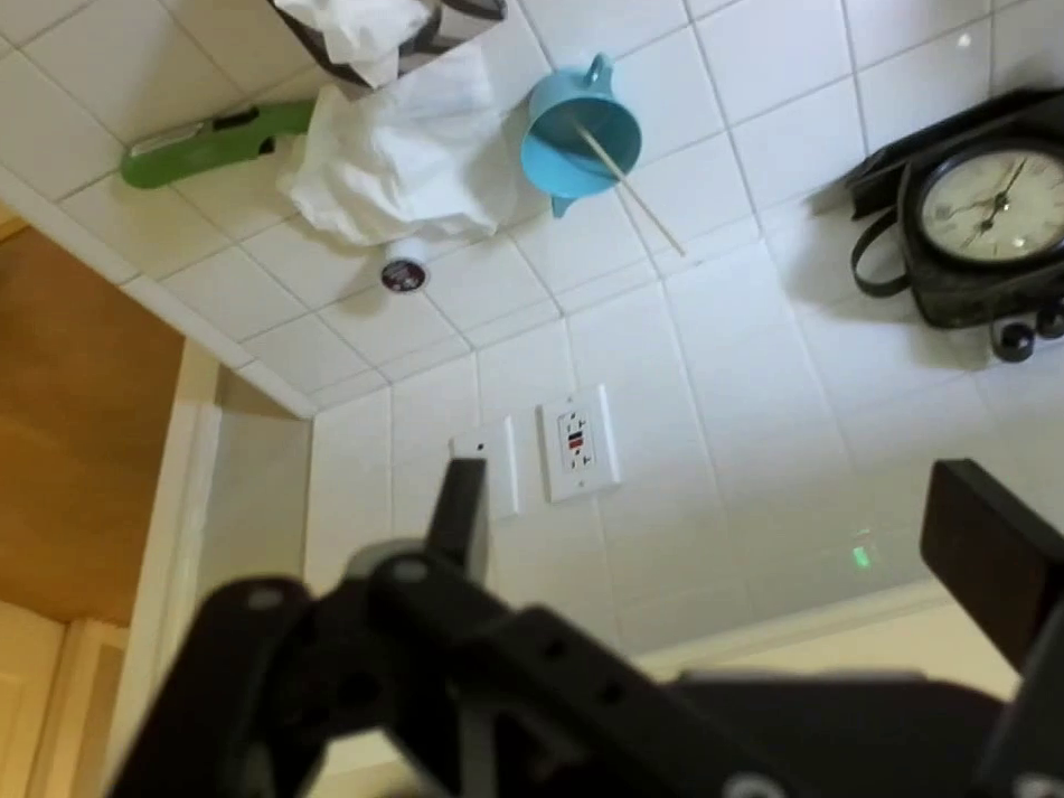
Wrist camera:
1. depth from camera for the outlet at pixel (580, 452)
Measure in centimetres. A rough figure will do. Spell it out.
seventy-eight centimetres
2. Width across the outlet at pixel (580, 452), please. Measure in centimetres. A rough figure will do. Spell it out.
seven centimetres
